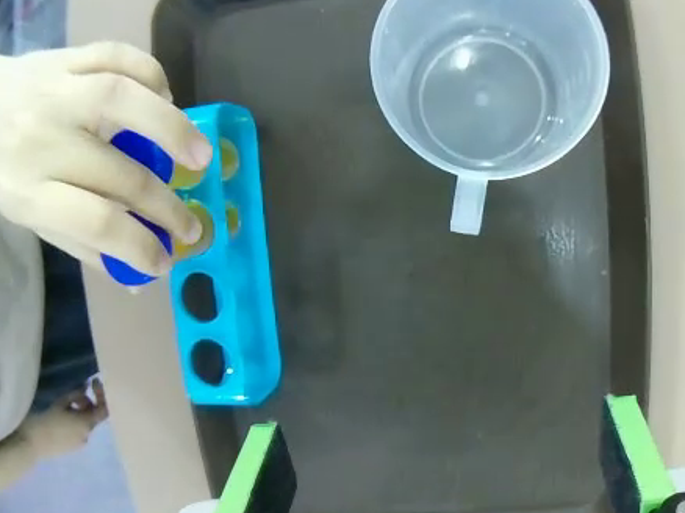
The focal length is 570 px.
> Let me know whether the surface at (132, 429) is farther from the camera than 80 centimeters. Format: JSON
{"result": false}
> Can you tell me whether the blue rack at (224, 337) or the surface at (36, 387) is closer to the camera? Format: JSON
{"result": "blue rack at (224, 337)"}
